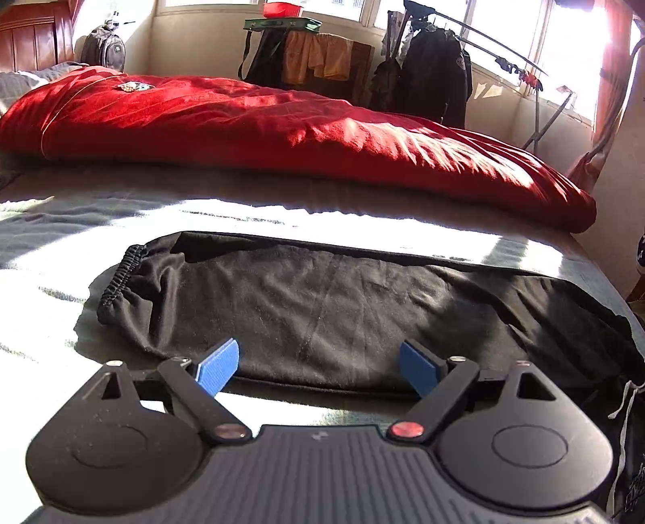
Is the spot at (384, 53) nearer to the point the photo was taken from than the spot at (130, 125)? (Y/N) N.
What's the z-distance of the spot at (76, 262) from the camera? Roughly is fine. Roughly 0.28 meters from the viewpoint.
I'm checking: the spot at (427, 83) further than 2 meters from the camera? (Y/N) N.
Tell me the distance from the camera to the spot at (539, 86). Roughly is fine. The spot at (539, 86) sits about 1.62 meters away.
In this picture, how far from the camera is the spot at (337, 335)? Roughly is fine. Estimated at 0.29 meters.
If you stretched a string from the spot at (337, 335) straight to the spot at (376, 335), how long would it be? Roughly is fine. Somewhere around 0.04 meters.
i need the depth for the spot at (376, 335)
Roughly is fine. Estimated at 0.29 meters.
